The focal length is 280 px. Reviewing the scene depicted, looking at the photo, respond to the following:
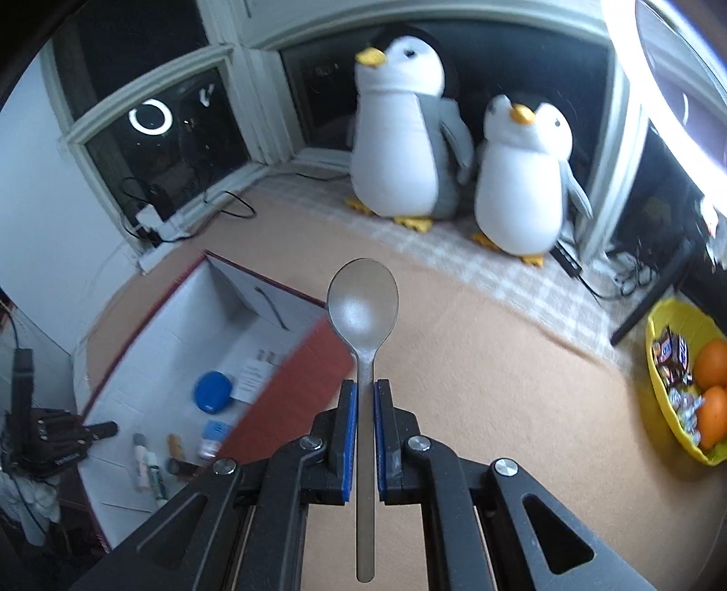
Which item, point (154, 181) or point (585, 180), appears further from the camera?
point (154, 181)

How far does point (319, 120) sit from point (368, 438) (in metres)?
0.682

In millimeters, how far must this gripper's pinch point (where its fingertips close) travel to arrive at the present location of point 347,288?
51

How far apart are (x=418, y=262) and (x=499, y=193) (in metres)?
0.137

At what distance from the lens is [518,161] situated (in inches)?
9.52

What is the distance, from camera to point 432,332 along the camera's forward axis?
11.51 inches

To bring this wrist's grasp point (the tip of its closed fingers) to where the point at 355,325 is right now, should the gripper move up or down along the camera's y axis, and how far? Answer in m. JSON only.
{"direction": "up", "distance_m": 0.032}

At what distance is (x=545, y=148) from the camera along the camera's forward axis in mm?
213

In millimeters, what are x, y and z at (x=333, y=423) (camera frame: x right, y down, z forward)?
(-11, 37, 92)

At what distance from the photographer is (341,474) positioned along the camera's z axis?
0.069 meters

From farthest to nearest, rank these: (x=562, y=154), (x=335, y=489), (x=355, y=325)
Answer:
(x=562, y=154) > (x=355, y=325) > (x=335, y=489)

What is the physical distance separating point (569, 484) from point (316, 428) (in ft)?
0.823

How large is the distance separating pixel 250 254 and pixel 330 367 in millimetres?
290

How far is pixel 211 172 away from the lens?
56.6 centimetres

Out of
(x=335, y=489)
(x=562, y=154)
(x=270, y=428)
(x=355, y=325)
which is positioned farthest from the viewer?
(x=562, y=154)

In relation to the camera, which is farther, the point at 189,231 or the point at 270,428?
the point at 189,231

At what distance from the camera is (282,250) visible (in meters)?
0.413

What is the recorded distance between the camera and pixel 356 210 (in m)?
0.448

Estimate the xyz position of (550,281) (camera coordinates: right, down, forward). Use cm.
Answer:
(24.2, -4.5, 30.6)

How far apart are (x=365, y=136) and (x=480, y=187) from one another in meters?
0.173

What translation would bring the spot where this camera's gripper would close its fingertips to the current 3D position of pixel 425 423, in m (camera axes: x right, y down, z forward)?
(0.055, 0.061, 0.109)

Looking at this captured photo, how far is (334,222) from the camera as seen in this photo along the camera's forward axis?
43.7cm

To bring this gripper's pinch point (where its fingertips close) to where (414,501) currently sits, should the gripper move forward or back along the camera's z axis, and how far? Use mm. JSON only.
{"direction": "back", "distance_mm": 63}

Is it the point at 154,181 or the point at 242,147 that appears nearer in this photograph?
the point at 154,181

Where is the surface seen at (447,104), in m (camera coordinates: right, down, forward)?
(0.106, -0.271, 0.273)

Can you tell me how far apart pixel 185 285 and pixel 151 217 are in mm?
360

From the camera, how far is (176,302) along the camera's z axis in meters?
0.265
